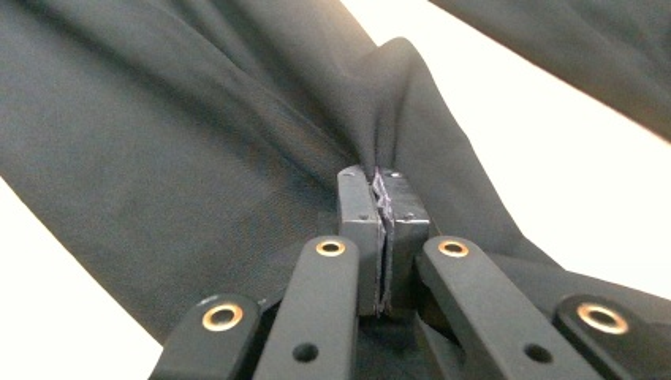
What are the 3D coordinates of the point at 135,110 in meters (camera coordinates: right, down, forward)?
(-0.092, -0.037, 0.157)

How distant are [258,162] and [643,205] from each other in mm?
180

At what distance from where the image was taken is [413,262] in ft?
0.283

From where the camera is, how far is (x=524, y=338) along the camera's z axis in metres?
0.051

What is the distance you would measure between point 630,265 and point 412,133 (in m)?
0.108

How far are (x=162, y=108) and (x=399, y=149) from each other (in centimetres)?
11.2

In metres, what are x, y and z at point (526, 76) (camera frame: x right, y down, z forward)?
(0.102, -0.060, 0.181)

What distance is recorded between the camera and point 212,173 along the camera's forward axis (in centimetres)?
15.0

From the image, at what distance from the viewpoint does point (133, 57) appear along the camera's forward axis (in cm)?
16.3

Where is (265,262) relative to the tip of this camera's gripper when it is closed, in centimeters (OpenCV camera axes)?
(-3.7, 2.1, 1.9)

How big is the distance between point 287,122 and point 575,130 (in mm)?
145

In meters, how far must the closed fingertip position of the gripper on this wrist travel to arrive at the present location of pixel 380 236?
0.025

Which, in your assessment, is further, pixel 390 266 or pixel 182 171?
pixel 182 171

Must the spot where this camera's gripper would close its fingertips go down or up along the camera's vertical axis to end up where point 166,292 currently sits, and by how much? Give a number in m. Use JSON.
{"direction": "down", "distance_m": 0.029}

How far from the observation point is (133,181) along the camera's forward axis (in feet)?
0.465

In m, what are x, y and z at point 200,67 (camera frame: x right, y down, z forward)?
(-0.064, -0.059, 0.164)

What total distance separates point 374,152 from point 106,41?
13.8 centimetres

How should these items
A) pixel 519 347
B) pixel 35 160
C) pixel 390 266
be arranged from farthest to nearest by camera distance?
pixel 35 160, pixel 390 266, pixel 519 347

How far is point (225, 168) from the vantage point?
15.3 cm

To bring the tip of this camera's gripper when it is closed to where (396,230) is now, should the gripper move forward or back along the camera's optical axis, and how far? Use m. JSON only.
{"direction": "back", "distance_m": 0.027}

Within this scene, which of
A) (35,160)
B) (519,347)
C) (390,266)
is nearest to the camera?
(519,347)

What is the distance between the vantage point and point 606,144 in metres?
0.172

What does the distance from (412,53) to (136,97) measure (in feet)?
0.443

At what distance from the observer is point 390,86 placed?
0.529ft

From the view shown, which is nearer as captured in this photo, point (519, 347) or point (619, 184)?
point (519, 347)

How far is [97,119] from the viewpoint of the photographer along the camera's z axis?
0.496ft

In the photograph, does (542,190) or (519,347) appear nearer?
(519,347)
